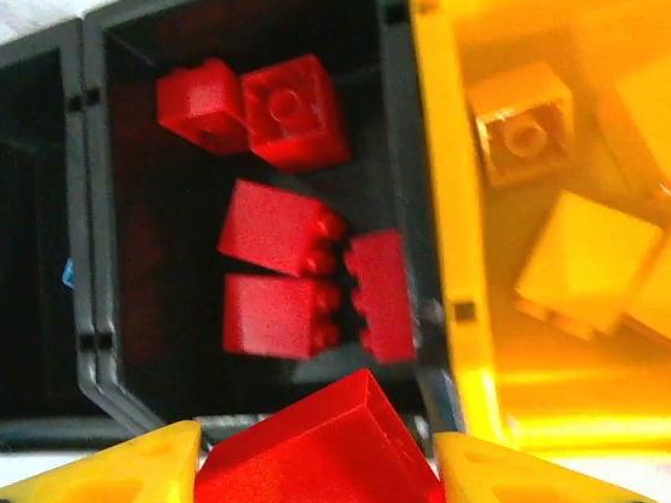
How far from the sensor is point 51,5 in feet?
0.949

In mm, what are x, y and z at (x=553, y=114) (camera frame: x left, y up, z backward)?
(-80, 50, -179)

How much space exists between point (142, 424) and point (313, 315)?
7.7 cm

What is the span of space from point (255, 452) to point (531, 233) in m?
0.153

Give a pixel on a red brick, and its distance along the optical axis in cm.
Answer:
(325, 479), 8.2 cm

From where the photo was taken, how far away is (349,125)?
0.734 ft

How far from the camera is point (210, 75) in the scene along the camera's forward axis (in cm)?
19.3

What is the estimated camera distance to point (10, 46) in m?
0.189

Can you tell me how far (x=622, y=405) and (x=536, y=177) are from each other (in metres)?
0.090

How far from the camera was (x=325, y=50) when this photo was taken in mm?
201

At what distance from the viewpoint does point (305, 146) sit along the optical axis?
19.2 centimetres

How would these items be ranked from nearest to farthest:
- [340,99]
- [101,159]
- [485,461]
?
[485,461], [101,159], [340,99]

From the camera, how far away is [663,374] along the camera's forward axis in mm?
166

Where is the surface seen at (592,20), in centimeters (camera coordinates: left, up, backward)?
(-10.0, 9.0, -19.2)

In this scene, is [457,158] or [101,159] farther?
[101,159]

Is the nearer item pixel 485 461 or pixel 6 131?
pixel 485 461

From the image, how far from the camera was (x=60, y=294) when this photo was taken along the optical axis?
0.264 m

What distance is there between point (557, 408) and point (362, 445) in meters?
0.103
